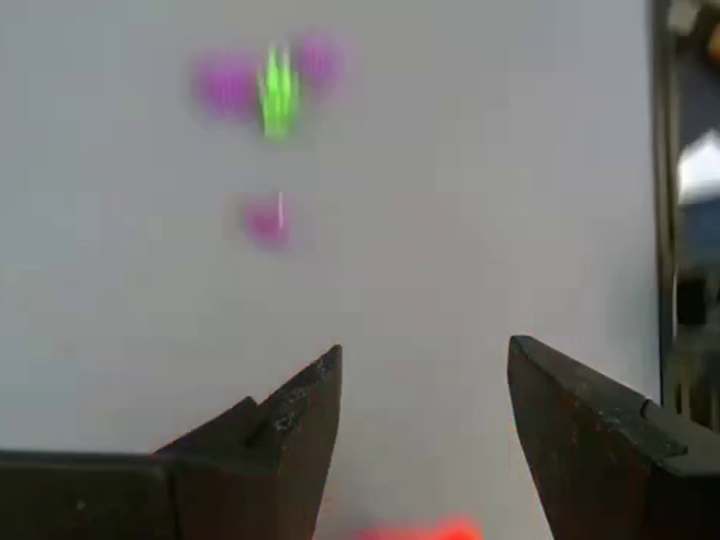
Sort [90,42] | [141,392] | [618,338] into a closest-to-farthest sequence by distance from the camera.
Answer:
[141,392] < [90,42] < [618,338]

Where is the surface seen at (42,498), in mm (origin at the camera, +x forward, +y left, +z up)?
(36, 24, -17)

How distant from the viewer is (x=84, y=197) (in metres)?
0.193

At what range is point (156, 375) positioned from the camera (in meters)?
0.186

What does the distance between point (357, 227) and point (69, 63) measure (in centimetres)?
13.9

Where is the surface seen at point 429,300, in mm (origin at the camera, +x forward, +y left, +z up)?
(232, -33, -15)

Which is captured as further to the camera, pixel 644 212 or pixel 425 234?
pixel 644 212

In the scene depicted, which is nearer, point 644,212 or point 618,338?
point 618,338

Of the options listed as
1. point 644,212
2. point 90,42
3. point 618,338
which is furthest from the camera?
point 644,212

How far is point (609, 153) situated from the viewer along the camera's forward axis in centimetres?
29.7

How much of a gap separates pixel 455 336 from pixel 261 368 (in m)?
0.092

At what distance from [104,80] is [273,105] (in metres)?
0.071

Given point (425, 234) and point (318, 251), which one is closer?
point (318, 251)

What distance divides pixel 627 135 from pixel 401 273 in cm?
19.1

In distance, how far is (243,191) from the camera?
0.215 metres

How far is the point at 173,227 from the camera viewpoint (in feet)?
0.661

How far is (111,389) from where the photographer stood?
180mm

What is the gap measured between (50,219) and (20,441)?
81 mm

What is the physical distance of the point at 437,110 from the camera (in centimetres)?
26.0

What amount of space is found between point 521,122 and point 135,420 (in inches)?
9.69

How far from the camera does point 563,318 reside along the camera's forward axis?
0.255 metres

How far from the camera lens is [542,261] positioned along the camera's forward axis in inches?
10.21

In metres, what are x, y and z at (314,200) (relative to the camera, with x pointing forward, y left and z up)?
(0.225, 0.021, 0.032)
